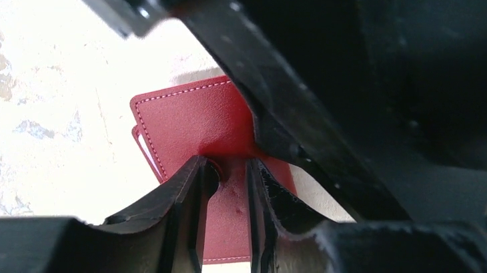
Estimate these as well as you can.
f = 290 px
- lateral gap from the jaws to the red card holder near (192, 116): left by 1.9cm
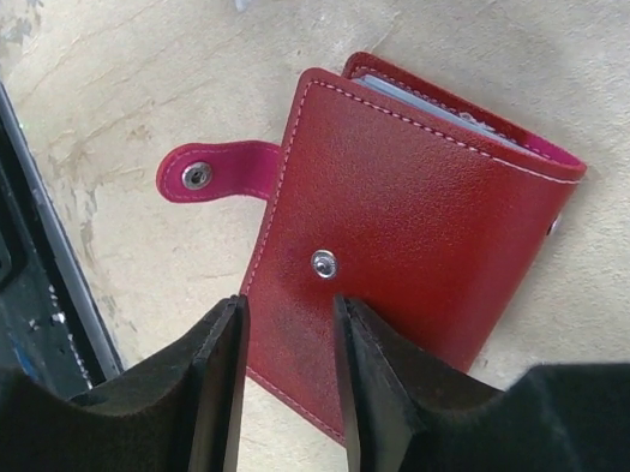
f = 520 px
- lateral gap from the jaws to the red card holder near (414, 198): right by 3.2cm
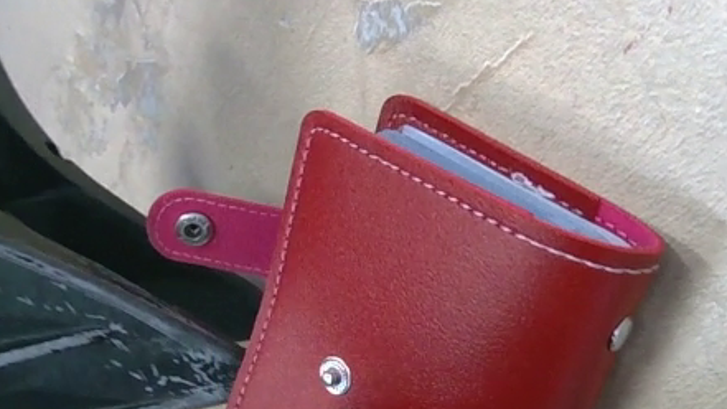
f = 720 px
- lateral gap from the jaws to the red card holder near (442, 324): right by 1.9cm
